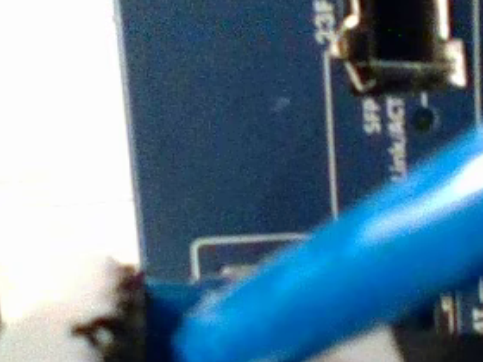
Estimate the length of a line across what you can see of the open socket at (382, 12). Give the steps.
Physical span ≈ 1.1 cm
Edge pixels: (345, 16), (450, 5)
Span in pixels = √((450 − 345)² + (16 − 5)²) = 106 px
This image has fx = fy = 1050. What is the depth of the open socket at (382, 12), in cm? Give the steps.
Depth = focal length × physical span ÷ span in pixels = 1050 × 1.1 ÷ 106 = 10.9 cm
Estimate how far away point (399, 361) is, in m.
0.09
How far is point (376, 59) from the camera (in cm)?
11.5
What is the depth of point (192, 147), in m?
0.12
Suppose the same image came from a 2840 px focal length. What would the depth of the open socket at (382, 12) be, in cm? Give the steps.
Depth = focal length × physical span ÷ span in pixels = 2840 × 1.1 ÷ 106 = 29.5 cm
